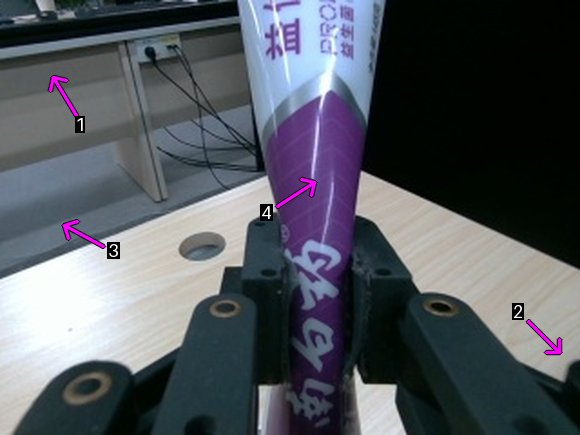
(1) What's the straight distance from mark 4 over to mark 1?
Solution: 4.6 feet.
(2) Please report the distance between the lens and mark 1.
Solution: 4.0 feet.
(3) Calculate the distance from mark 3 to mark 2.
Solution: 5.4 feet.
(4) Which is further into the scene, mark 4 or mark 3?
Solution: Mark 3.
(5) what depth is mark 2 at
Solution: 1.0 feet.
